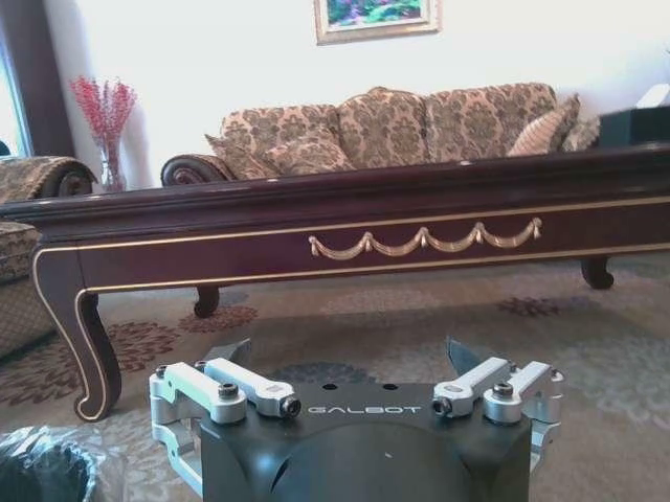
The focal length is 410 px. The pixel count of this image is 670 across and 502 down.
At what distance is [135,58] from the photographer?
9.042 ft

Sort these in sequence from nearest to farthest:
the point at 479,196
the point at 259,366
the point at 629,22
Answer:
1. the point at 479,196
2. the point at 259,366
3. the point at 629,22

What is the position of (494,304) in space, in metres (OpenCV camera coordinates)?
(0.585, 0.181, 1.454)

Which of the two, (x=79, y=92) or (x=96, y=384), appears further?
(x=79, y=92)

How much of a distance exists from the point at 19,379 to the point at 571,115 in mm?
2434

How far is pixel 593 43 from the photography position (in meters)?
2.568

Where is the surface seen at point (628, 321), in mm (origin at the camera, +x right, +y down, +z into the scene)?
(887, 201, 1206)

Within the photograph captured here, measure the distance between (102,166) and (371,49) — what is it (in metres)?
2.040

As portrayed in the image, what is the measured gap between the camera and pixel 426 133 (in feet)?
8.113

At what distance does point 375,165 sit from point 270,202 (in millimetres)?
1741

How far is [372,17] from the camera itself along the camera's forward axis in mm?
2625

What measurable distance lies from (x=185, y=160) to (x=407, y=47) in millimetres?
1643

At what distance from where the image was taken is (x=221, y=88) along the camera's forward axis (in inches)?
108.93

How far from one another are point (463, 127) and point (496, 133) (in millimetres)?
195

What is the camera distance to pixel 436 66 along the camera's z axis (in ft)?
8.734

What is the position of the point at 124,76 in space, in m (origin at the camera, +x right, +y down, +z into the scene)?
(-1.410, -1.215, 2.784)

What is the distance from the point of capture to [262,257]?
2.753ft

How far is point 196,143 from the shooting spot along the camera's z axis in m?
2.845

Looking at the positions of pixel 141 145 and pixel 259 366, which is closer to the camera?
pixel 259 366

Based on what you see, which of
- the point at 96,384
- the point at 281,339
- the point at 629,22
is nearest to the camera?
the point at 96,384

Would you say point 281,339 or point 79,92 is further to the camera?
point 79,92

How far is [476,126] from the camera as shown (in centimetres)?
238.7

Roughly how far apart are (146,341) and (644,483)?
1363 millimetres
